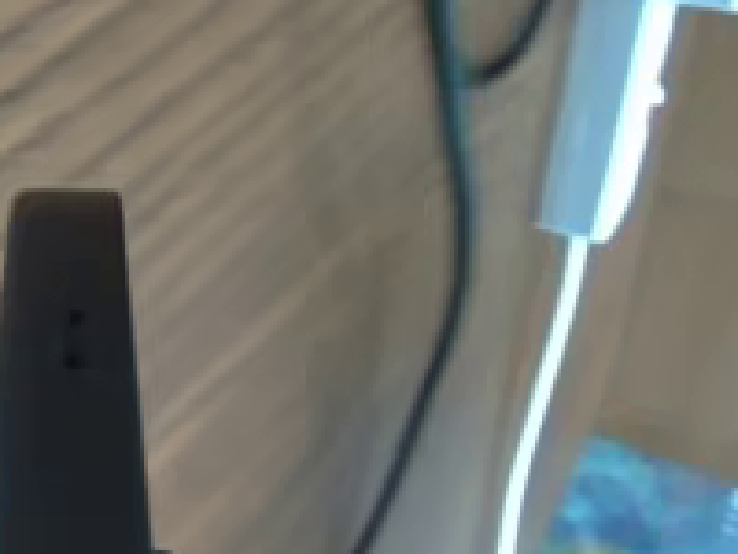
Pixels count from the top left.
nearer to lens (the point at (x=256, y=238) / the point at (x=732, y=493))	The point at (x=256, y=238)
the point at (x=182, y=38) depth estimate	18.0 cm
d(the point at (x=725, y=474), the point at (x=256, y=238))	81.5 cm
true distance the point at (x=584, y=182) to the point at (x=182, y=38)	31.9 cm
range the point at (x=732, y=493) to the point at (x=621, y=267)	25.3 cm
the point at (x=677, y=378) distance to camera	96.4 cm
the point at (x=621, y=267) observed depth	82.6 cm
